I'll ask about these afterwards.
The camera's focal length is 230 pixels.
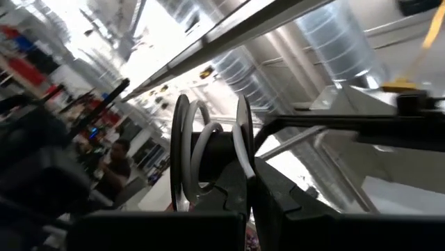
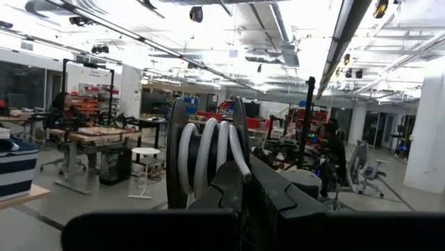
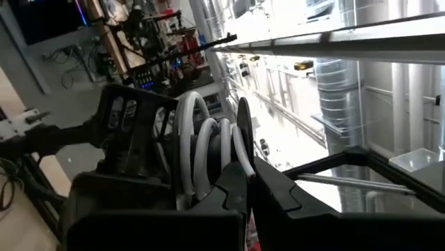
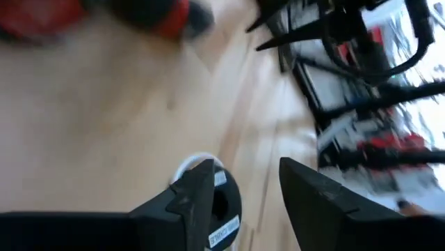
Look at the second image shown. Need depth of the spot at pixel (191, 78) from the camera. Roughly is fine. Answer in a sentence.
From where the picture was taken, the spot at pixel (191, 78) is about 18 ft away.
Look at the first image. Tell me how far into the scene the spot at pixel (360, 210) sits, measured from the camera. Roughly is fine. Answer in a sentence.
The camera depth at the spot at pixel (360, 210) is 10 ft.
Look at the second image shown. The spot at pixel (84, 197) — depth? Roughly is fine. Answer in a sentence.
The camera depth at the spot at pixel (84, 197) is 10 ft.
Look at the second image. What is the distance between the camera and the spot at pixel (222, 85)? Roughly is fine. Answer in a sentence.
Along the camera's viewing axis, the spot at pixel (222, 85) is 18 ft out.
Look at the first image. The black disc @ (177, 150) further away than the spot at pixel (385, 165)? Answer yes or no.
no
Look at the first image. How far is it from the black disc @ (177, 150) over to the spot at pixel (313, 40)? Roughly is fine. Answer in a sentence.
The actual distance between the black disc @ (177, 150) and the spot at pixel (313, 40) is close to 5 ft.
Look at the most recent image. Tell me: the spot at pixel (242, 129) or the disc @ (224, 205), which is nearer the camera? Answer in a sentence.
Of the spot at pixel (242, 129) and the disc @ (224, 205), the one in front from the camera's view is the disc @ (224, 205).
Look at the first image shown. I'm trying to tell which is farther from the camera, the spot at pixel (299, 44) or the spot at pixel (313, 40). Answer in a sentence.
Comparing the spot at pixel (313, 40) and the spot at pixel (299, 44), the more distant object is the spot at pixel (299, 44).
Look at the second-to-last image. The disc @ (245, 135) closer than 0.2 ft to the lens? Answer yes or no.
no
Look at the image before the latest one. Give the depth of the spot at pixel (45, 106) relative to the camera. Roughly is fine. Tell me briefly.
The depth of the spot at pixel (45, 106) is 7 ft.
